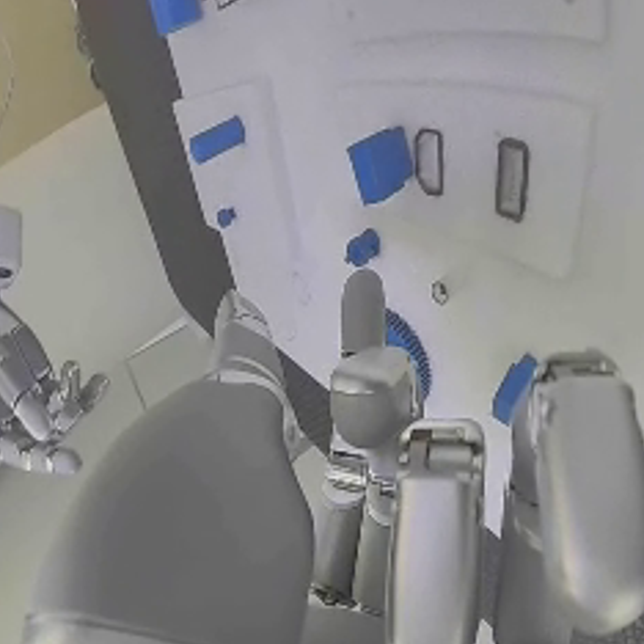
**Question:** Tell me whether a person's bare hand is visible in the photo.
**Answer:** No, only robotic hands.

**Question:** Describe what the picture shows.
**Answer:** Grey and silver robotic hands are near a white panel that has several blue pieces and a couple of dark-rimmed slots on it.

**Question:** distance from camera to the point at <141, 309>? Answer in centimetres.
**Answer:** 163.0 centimeters

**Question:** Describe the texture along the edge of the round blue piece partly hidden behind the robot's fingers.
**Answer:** Its edge is ridged with many small, evenly spaced grooves.

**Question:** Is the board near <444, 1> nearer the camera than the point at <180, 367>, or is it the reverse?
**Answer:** the board near <444, 1>

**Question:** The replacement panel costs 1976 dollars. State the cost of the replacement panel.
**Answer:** The replacement panel costs 1976 dollars.

